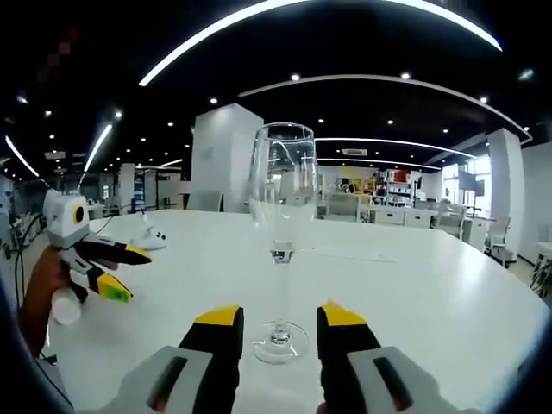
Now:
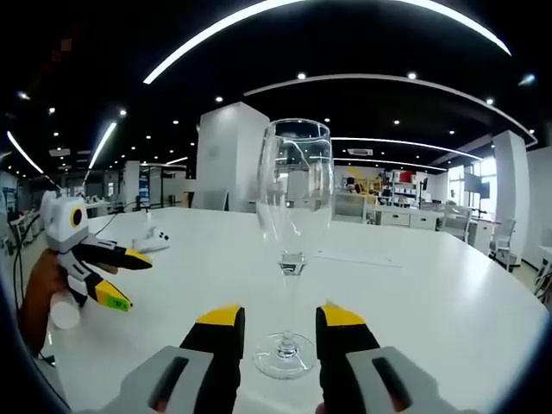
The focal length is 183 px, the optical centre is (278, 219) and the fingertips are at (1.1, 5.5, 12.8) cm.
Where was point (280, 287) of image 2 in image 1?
[273, 277]
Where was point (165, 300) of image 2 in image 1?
[164, 294]
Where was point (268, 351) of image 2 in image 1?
[263, 340]
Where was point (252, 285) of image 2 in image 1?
[247, 280]
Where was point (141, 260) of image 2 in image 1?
[141, 255]
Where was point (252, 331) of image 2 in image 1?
[248, 324]
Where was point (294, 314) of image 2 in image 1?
[287, 303]
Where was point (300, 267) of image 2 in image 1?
[289, 254]
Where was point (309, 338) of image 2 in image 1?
[302, 327]
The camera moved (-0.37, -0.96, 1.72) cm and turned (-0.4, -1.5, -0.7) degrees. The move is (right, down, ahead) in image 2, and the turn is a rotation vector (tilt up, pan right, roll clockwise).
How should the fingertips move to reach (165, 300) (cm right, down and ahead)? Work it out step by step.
Match in image 1: (164, 294)
Lens distortion: too large to triangulate
Depth ≈ 24.9 cm
Right of the camera ≈ -19.5 cm
Down from the camera ≈ 14.1 cm
Offset = (right, down, depth) - fingertips = (-19.5, 14.1, 24.9) - (1.1, 5.5, 12.8) = (-20.6, 8.6, 12.1) cm
Between the fingers? no
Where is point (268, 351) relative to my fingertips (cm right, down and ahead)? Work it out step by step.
Match in image 1: (263, 340)
Lens distortion: too large to triangulate
Depth ≈ 17.6 cm
Right of the camera ≈ -1.1 cm
Down from the camera ≈ 15.8 cm
Offset = (right, down, depth) - fingertips = (-1.1, 15.8, 17.6) - (1.1, 5.5, 12.8) = (-2.2, 10.3, 4.8) cm
Between the fingers? no
